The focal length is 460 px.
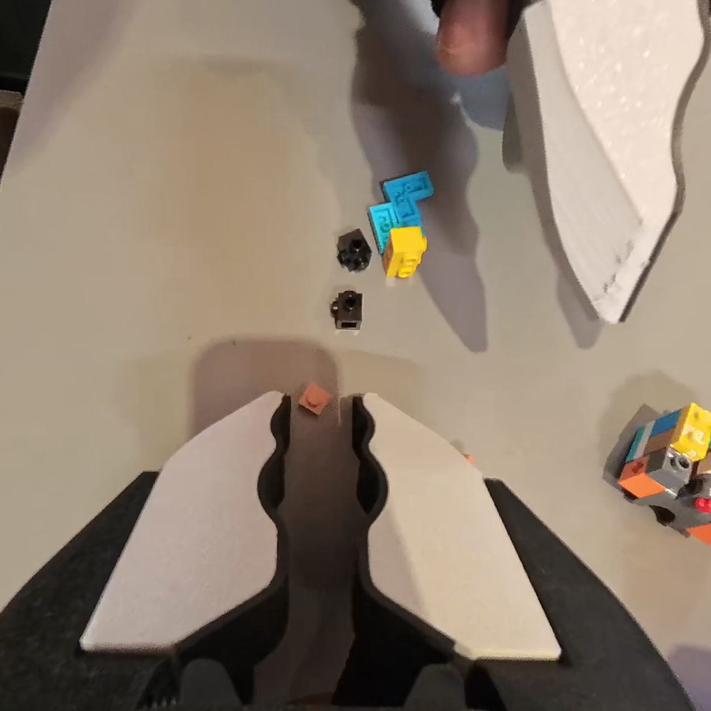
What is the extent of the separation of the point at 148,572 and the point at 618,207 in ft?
0.328

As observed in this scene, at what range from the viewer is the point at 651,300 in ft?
0.565

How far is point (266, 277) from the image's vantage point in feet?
0.534

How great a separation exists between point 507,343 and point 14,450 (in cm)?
16.7

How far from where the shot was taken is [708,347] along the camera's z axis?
16.8 centimetres

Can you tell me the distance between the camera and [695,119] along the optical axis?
19.7 centimetres

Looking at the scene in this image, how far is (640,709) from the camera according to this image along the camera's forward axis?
0.176 feet

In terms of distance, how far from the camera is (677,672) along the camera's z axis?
132 mm

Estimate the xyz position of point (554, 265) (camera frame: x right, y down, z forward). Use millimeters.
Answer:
(69, -28, 173)

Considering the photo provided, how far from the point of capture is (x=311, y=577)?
13.2 centimetres

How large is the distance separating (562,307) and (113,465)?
0.525ft

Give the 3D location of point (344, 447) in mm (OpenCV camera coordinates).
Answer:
(-4, 32, 146)

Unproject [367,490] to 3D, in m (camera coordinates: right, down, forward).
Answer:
(0.002, 0.032, 0.102)

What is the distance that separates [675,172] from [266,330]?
0.112m

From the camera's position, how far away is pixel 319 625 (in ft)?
0.418

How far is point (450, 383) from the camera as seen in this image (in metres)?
0.156
